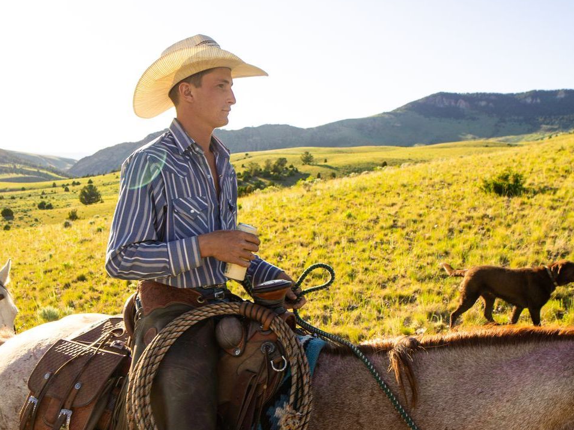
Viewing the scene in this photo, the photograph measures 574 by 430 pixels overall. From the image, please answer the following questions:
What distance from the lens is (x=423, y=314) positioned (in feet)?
23.9

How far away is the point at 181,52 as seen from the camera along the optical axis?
2423mm

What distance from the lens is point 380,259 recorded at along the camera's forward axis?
32.6 ft

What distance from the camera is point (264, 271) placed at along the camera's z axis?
8.87 ft

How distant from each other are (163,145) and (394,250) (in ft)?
28.5

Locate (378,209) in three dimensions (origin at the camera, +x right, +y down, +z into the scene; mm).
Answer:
(2700, -181, 14027)

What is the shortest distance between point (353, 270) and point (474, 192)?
6.89 meters

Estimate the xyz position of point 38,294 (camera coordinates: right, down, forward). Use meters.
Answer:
(-6.17, 1.97, 10.66)

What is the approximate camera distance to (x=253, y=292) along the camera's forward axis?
240cm

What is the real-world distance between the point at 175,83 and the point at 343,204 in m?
13.0

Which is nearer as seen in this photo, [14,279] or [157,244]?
[157,244]

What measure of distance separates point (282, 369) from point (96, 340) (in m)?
1.31

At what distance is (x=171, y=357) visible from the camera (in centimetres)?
206

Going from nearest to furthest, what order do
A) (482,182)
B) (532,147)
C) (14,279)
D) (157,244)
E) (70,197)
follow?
(157,244), (14,279), (482,182), (532,147), (70,197)

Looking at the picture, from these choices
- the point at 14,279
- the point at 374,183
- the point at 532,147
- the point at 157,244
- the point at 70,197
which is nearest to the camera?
the point at 157,244

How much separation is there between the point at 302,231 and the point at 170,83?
33.9 ft

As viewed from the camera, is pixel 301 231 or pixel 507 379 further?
pixel 301 231

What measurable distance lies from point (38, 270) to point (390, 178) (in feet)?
44.5

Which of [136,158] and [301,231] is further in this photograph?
[301,231]

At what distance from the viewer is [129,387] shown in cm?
211

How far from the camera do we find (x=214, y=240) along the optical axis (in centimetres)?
208

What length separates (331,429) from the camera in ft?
7.39

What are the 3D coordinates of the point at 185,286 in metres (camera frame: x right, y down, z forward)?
(-0.53, 0.37, 2.29)
